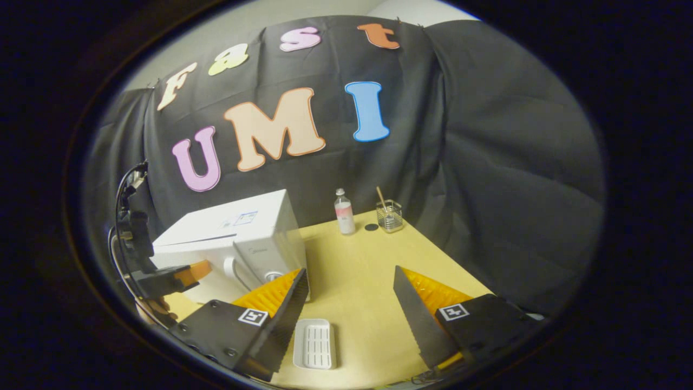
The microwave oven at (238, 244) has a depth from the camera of 0.257 m.
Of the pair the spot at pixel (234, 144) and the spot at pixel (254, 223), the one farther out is the spot at pixel (234, 144).
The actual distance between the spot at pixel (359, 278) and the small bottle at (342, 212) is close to 0.274 m.
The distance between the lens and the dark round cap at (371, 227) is 0.678 m.
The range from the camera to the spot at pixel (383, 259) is 0.491 m.
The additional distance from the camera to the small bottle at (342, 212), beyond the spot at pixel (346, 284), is 0.205 m.
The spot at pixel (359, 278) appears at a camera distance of 0.432 m.
